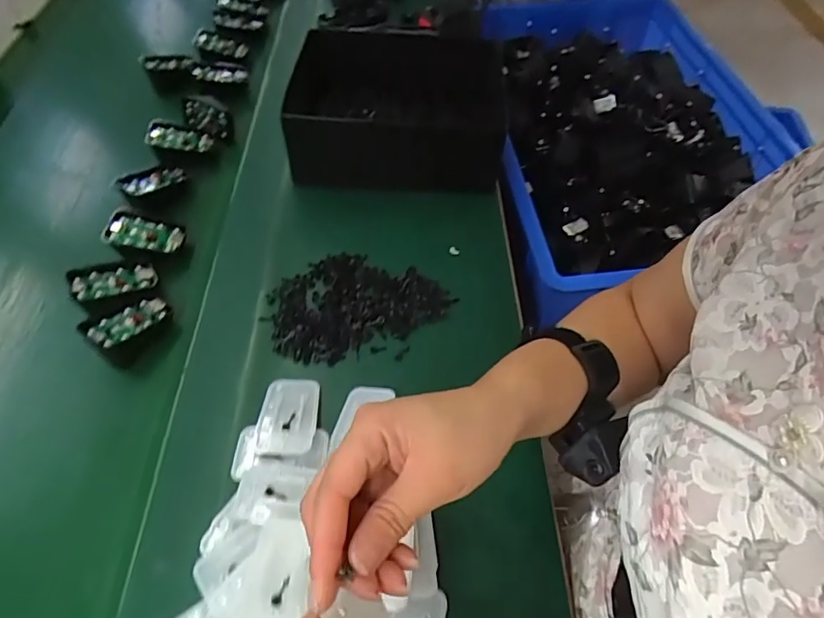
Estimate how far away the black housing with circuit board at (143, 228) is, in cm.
51.8
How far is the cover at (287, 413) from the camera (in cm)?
42.2
